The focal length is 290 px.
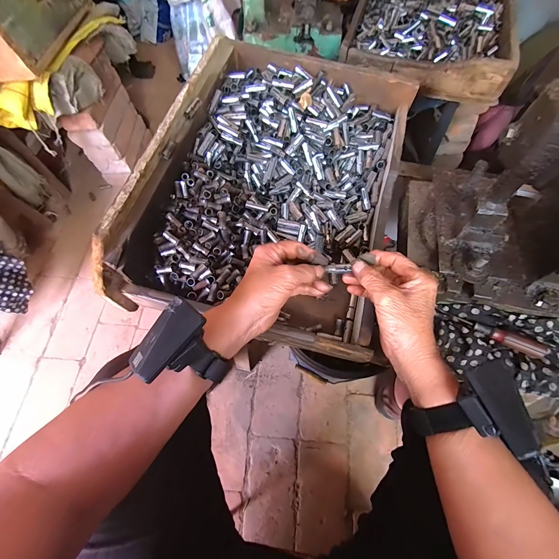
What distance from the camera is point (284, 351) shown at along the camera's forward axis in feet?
2.60

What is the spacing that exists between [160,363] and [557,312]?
506 millimetres

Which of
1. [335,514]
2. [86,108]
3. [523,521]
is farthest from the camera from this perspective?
[86,108]

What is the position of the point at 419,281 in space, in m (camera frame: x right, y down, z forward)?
(0.147, 0.002, 0.302)

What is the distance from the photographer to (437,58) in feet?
1.84

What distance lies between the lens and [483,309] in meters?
0.41

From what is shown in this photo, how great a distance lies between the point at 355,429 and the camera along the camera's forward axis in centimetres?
70.6

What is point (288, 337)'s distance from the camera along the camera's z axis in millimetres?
377

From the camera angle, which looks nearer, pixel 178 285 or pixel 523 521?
pixel 523 521

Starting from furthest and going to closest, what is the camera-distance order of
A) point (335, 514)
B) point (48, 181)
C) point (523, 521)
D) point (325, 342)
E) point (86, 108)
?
1. point (48, 181)
2. point (86, 108)
3. point (335, 514)
4. point (325, 342)
5. point (523, 521)

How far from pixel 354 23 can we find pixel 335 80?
0.22 meters

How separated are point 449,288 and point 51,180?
118.9cm

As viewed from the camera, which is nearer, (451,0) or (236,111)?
(236,111)

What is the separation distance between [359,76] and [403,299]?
0.44 m

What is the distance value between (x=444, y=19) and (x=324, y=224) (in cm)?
53.4

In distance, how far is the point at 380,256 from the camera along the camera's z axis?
334mm

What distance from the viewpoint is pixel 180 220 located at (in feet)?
1.39

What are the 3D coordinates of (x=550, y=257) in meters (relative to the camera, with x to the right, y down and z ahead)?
(0.356, -0.028, 0.378)

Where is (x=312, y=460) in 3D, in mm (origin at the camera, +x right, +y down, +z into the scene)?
(78, 435, 693)

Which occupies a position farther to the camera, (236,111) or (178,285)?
(236,111)

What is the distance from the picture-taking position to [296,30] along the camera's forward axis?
62.7 cm

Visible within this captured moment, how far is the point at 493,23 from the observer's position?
0.59 meters

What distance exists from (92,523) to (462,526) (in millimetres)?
303
